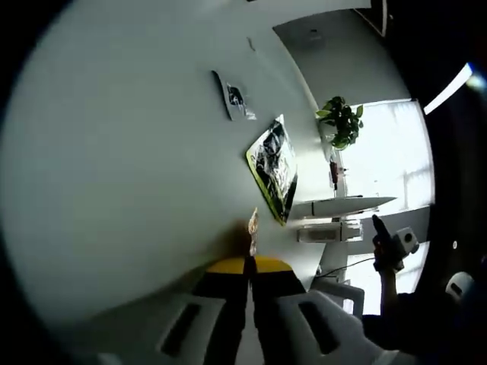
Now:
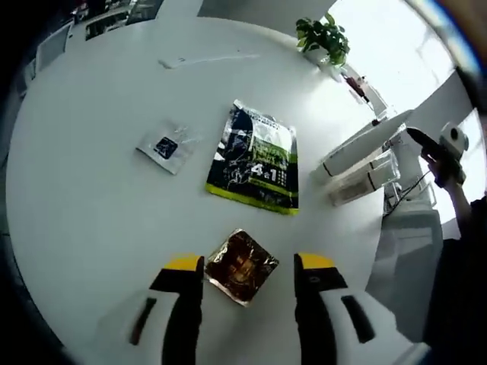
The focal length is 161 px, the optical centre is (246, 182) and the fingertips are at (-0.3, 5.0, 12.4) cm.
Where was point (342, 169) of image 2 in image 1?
[323, 214]
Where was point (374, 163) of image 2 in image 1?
[344, 223]
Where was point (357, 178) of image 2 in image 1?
[327, 227]
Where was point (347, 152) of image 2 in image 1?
[335, 203]
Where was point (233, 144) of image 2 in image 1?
[270, 141]
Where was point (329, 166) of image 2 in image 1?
[315, 206]
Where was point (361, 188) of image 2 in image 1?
[331, 235]
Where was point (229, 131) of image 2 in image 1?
[271, 130]
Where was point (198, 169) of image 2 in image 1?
[245, 135]
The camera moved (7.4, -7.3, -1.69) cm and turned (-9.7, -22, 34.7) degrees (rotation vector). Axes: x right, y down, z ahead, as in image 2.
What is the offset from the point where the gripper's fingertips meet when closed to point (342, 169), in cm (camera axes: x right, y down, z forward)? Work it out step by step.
Same point in image 1: (323, 214)
Lens distortion: significant, but it mostly cancels in the depth
Without the rotation = (323, 214) rotated by (9.7, 22, -34.7) degrees = (417, 104)
Parallax in x = 417 − 342 = 75 px
Pixels from centre = 417 − 246 = 171 px
Depth = (focal length × move right − pixels from centre × move ahead) ÷ parallax = (161 × 7.4 − 171 × (-1.69)) ÷ 75 = (1191.4 − (-288.99)) ÷ 75 = 1480.39 ÷ 75 = 19.7 cm
Right of the camera ≈ 13.6 cm
Down from the camera ≈ -1.9 cm
Offset = (right, down, depth) − fingertips = (13.6, -1.9, 19.7) − (-0.3, 5.0, 12.4) = (13.9, -6.9, 7.3) cm
Would closing now pinch that exact spot? no
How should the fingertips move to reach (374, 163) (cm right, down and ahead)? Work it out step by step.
Same point in image 1: (344, 223)
Lens distortion: significant, but it mostly cancels in the depth
Without the rotation = (344, 223) rotated by (9.7, 22, -34.7) degrees = (460, 93)
Parallax in x = 460 − 374 = 86 px
Pixels from centre = 460 − 246 = 214 px
Depth = (focal length × move right − pixels from centre × move ahead) ÷ parallax = (161 × 7.4 − 214 × (-1.69)) ÷ 86 = (1191.4 − (-361.66)) ÷ 86 = 1553.06 ÷ 86 = 18.1 cm
Right of the camera ≈ 18.8 cm
Down from the camera ≈ -2.8 cm
Offset = (right, down, depth) − fingertips = (18.8, -2.8, 18.1) − (-0.3, 5.0, 12.4) = (19.1, -7.8, 5.7) cm
Would closing now pinch that exact spot? no
